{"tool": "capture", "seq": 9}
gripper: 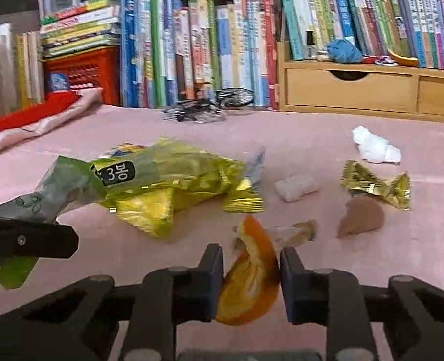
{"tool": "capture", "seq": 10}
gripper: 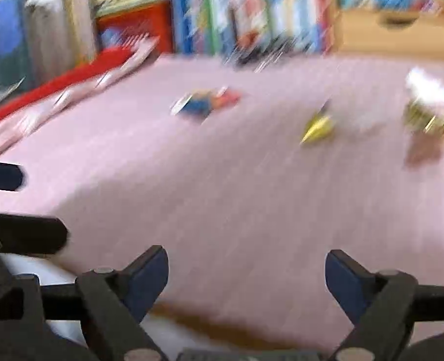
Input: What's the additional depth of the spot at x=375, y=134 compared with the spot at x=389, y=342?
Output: 29.5 centimeters.
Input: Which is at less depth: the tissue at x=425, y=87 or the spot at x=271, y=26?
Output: The tissue at x=425, y=87.
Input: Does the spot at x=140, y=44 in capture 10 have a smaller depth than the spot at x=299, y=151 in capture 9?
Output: No.
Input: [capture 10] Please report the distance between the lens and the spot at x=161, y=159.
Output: 38.3 centimeters.
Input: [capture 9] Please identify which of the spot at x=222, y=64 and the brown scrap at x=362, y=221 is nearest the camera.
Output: The brown scrap at x=362, y=221.
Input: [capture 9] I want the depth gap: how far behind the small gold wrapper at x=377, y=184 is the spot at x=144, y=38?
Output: 42.3 centimeters.
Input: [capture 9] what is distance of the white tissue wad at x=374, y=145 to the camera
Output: 39.2 centimeters.
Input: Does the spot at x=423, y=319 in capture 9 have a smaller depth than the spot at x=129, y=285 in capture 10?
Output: Yes.
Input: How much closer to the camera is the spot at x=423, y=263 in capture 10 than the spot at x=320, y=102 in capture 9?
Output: 43.7 centimeters.
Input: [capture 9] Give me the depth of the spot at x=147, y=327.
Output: 6.8 centimeters.
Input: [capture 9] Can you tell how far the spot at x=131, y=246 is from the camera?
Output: 28.7 centimeters.
